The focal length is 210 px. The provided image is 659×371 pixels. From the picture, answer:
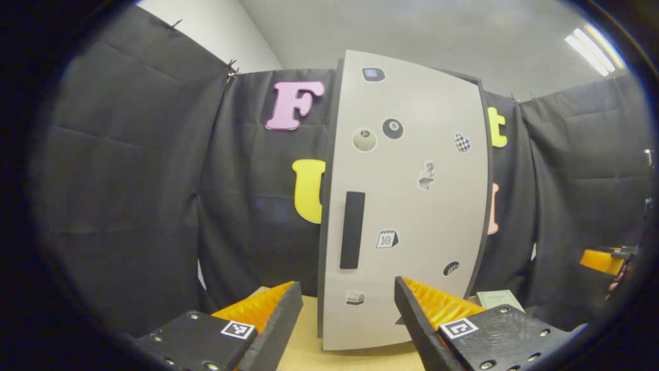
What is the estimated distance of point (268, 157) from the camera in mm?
995

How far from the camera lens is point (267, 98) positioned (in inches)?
41.48

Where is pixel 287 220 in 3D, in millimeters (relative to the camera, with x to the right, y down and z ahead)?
(-196, 188, 940)

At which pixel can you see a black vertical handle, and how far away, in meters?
(352,229), 0.413 meters

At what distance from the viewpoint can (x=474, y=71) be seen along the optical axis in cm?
174.4

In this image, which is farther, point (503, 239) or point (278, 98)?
point (278, 98)

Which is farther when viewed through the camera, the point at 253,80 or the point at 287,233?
the point at 253,80

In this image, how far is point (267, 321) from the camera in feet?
0.289

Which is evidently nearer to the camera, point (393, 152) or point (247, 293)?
point (393, 152)

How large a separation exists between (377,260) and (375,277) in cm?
4.9

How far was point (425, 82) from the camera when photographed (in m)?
0.425

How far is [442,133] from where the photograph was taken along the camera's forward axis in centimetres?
41.9

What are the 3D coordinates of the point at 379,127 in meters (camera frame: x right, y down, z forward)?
(0.108, -0.145, 0.426)

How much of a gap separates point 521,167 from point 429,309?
1.150 metres

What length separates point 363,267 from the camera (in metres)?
0.420

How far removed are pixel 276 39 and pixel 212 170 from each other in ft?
7.495

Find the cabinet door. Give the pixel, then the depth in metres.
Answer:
(410, 201), 0.418 metres

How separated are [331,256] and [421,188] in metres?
0.259

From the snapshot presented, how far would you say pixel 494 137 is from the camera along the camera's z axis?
0.811 m
